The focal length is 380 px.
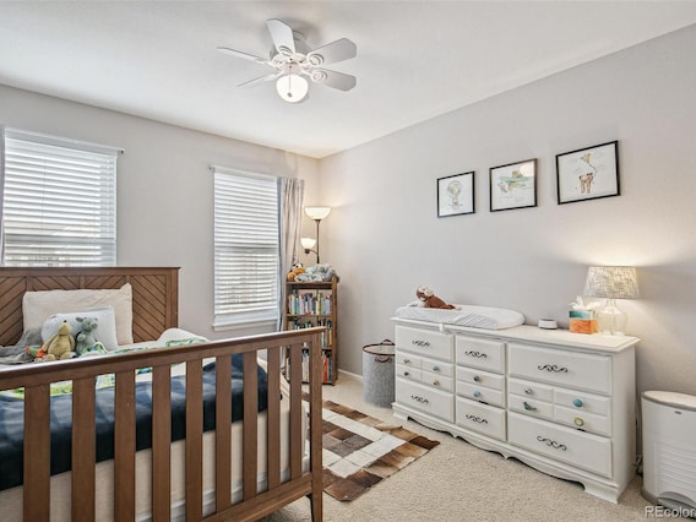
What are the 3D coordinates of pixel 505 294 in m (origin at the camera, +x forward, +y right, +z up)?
(2.96, 1.21, -0.26)

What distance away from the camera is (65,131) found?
9.46 feet

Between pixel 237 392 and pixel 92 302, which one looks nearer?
pixel 237 392

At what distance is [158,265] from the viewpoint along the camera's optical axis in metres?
3.35

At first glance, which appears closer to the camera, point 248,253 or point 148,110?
point 148,110

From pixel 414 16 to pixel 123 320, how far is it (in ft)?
9.19

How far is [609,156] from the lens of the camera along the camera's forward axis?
245 cm

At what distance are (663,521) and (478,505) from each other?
33.3 inches

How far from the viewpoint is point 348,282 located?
426 centimetres

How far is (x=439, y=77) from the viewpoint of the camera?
8.84ft

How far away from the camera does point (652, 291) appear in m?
2.31

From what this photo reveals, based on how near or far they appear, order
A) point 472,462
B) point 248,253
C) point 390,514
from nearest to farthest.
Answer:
point 390,514 < point 472,462 < point 248,253

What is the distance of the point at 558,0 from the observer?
76.0 inches

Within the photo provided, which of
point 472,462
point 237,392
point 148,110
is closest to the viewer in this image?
point 237,392

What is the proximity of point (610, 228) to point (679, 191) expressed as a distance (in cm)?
37

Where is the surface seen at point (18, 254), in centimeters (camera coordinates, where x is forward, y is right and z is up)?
(268, -243, 5)

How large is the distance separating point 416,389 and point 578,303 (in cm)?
128

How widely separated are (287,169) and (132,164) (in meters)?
1.65

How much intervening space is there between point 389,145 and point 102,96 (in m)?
2.53

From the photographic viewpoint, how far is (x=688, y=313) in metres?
2.18

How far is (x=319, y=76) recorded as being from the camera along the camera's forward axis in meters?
2.29

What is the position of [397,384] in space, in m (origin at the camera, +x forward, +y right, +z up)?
(3.10, 0.40, -1.01)

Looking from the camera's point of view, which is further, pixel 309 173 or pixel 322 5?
pixel 309 173
